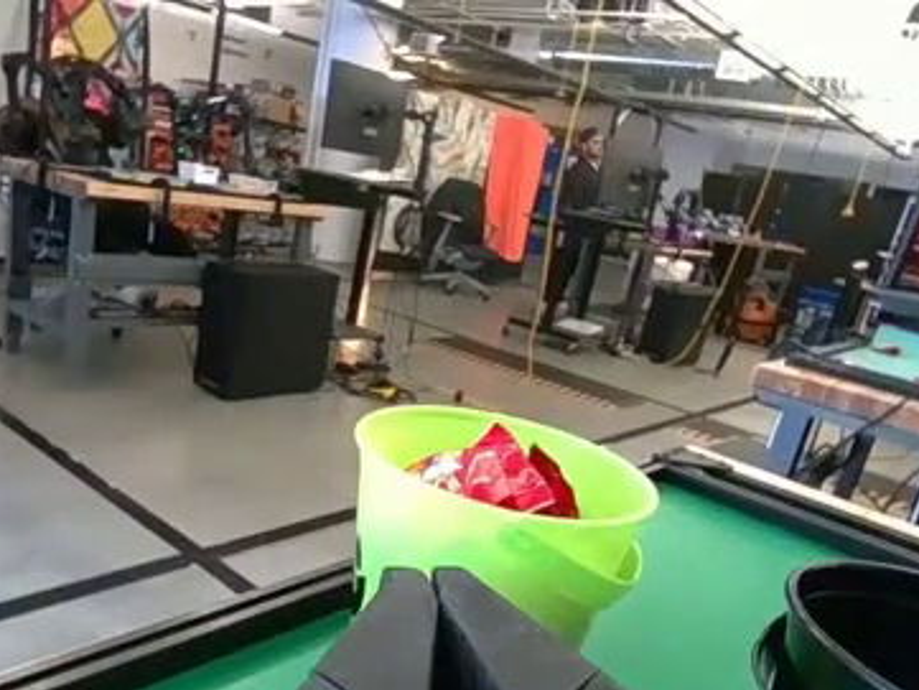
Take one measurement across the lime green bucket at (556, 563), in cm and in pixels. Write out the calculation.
Physical size ≈ 12.2 cm
Opposite edges: (361, 492), (637, 550)
Apparent size = √((637 − 361)² + (550 − 492)²) = 282 px
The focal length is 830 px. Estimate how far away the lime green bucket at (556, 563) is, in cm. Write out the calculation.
Depth = focal length × physical size ÷ apparent size = 830 × 12.2 ÷ 282 = 35.9 cm
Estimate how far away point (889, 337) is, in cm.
234.5
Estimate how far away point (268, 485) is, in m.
2.87
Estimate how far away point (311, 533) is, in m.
2.57
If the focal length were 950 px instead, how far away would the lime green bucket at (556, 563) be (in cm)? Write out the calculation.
Depth = focal length × physical size ÷ apparent size = 950 × 12.2 ÷ 282 = 41.1 cm
